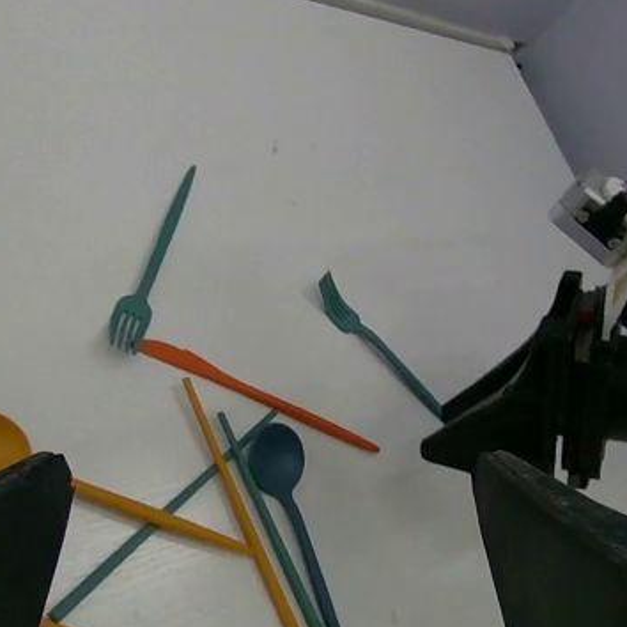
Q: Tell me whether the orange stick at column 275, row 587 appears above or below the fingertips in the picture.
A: Below
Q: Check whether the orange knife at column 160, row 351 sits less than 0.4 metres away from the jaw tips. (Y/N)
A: Y
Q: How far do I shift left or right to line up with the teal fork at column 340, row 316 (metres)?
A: Right: 0.04 metres
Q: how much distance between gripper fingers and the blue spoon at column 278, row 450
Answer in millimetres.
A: 284 millimetres
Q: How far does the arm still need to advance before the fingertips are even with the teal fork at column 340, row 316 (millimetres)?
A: 289 millimetres
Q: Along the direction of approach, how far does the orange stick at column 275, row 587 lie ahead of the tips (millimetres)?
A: 82 millimetres
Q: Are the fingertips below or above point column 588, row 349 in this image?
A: Below
